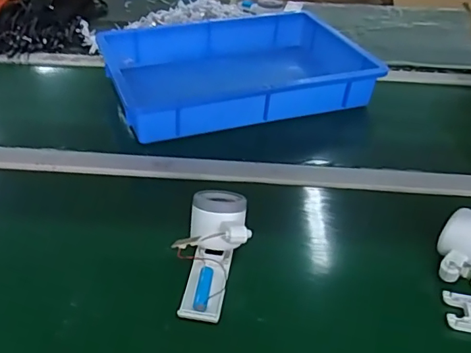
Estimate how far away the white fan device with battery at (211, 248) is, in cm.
51.7
